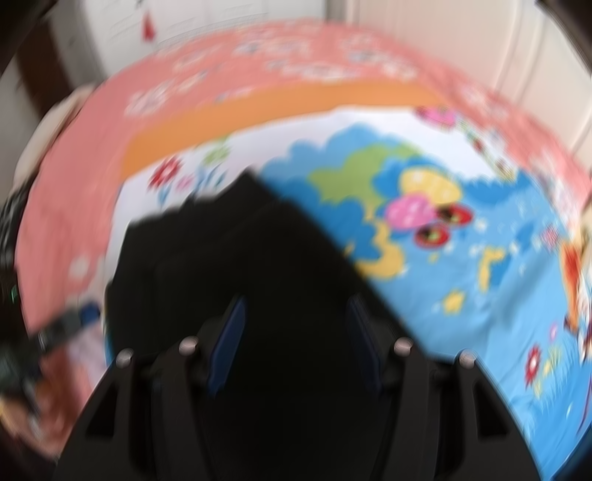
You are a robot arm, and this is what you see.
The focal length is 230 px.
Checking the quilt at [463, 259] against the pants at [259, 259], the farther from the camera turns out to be the quilt.
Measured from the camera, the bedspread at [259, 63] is 436mm away.
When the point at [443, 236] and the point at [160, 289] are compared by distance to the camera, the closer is the point at [160, 289].
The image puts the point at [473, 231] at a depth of 180mm.
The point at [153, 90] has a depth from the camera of 449mm.
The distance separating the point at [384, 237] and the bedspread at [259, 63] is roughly 548mm.
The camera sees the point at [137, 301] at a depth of 123mm.
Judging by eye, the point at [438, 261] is 166mm from the camera.
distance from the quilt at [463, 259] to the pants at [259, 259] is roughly 173mm
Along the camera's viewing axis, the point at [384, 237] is 181mm out.
